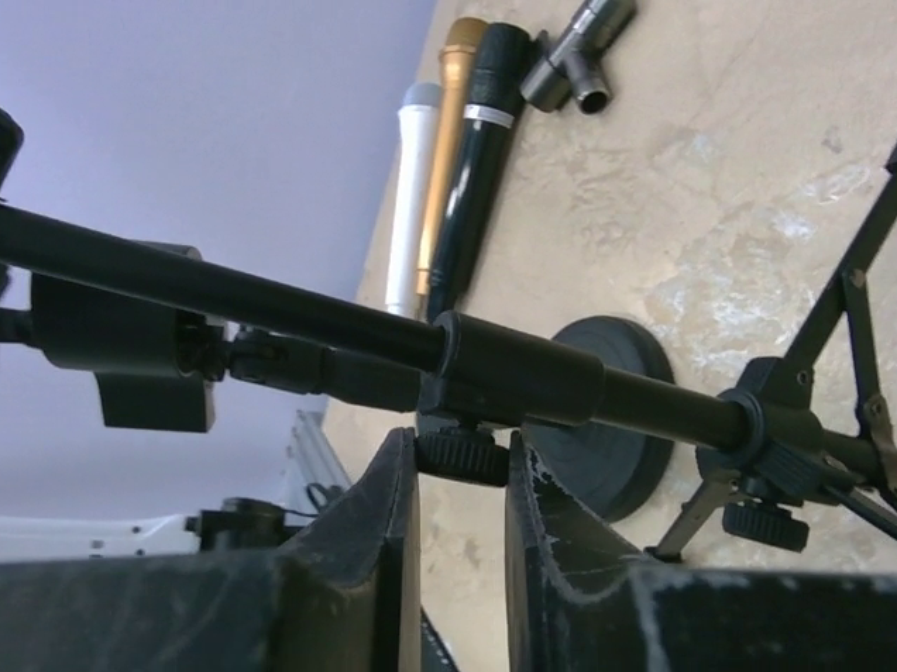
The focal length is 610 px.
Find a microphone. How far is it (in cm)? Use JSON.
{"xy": [504, 55], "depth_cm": 44.1}
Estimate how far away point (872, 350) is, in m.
0.184
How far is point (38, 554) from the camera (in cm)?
44.0
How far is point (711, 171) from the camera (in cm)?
29.2
